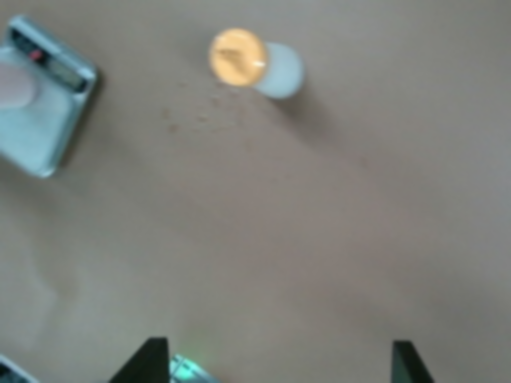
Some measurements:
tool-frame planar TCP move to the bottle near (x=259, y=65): 3 centimeters left, 17 centimeters up.
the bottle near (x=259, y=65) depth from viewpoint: 37 centimeters.
